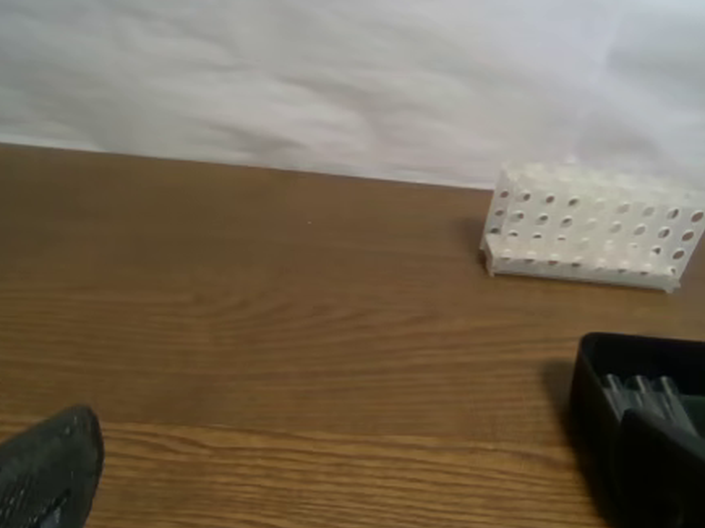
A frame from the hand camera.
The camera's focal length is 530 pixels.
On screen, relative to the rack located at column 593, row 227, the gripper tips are lower.
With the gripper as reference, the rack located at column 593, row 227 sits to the right.
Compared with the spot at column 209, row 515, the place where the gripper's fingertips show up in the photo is higher.
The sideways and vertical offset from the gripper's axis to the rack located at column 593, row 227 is 20.1 cm right and 11.5 cm down.
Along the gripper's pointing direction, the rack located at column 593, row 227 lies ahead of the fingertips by 35.5 cm.
